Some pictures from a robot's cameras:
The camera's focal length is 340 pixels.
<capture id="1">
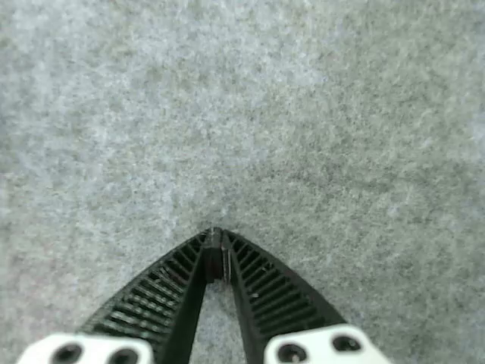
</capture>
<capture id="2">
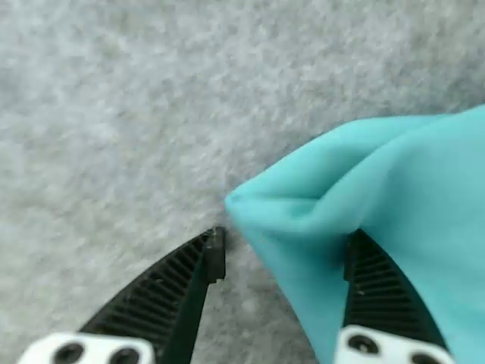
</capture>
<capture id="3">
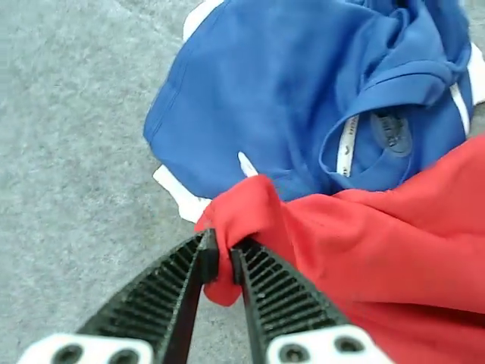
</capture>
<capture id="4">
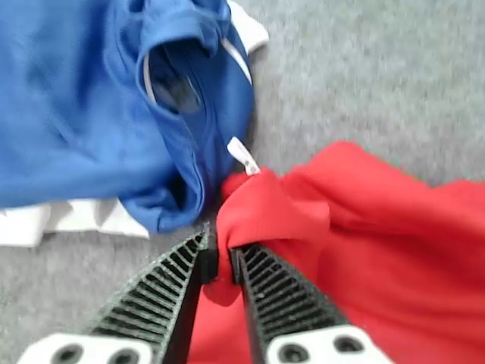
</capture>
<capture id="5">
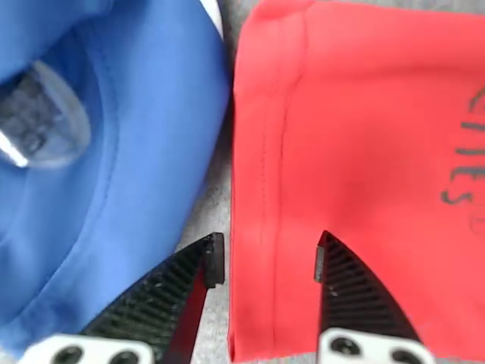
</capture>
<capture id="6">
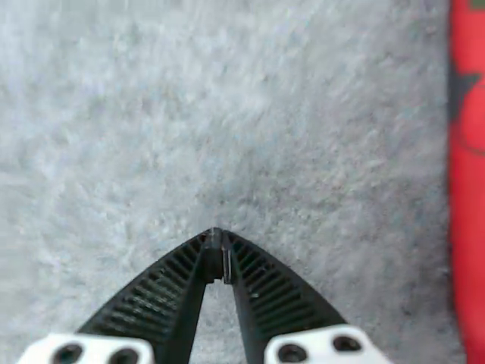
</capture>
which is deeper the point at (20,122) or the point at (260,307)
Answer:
The point at (20,122)
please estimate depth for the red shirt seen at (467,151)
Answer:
11.1 centimetres
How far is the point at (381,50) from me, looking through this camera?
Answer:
11.9 centimetres
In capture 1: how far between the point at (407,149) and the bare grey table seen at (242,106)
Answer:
5.9 centimetres
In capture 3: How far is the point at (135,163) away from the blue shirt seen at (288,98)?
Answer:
12.5 centimetres
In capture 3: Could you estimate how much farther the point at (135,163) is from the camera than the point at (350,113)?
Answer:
5.6 centimetres
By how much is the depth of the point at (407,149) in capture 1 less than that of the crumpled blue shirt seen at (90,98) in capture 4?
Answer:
8.4 centimetres
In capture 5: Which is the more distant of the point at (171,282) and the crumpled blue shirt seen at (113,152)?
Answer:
The crumpled blue shirt seen at (113,152)
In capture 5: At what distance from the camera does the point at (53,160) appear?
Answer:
13.5 centimetres
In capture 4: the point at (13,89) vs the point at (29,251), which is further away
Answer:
The point at (29,251)
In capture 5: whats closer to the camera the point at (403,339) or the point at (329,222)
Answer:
The point at (403,339)
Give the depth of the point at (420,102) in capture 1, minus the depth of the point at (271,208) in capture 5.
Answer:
-2.0 centimetres
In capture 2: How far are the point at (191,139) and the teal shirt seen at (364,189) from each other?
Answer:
5.4 centimetres
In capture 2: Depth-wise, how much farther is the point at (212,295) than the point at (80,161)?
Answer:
2.1 centimetres
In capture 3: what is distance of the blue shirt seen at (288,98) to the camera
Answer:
19.8 centimetres
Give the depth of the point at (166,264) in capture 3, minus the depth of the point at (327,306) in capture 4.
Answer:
2.1 centimetres
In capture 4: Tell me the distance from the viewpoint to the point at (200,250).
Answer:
11.9 centimetres
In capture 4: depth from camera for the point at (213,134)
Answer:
20.5 centimetres
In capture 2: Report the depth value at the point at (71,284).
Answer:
12.9 centimetres
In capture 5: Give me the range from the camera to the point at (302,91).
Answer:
12.4 centimetres
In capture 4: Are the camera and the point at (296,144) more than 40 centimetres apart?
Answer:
No
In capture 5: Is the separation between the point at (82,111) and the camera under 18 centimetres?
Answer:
Yes
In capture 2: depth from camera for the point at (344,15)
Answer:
9.1 centimetres
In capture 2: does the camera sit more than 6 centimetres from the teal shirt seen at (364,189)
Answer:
Yes
